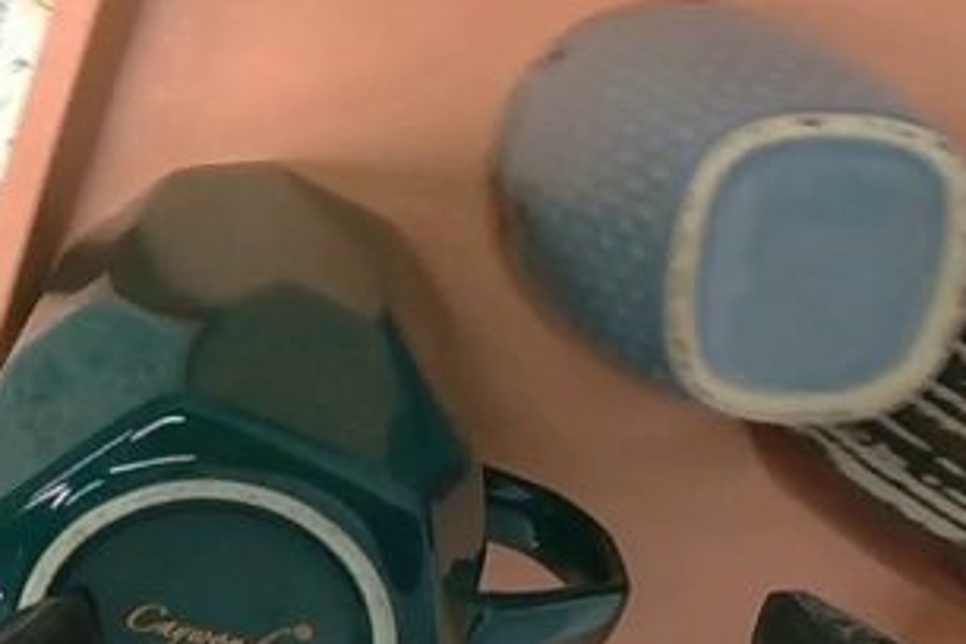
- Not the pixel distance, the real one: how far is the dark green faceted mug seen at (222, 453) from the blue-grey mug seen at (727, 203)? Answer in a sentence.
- It's about 74 mm.
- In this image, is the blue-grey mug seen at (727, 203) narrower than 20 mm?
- nope
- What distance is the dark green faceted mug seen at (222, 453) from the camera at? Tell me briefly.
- 142 mm from the camera.
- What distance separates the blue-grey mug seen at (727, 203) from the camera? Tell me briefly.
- 162 mm, roughly.
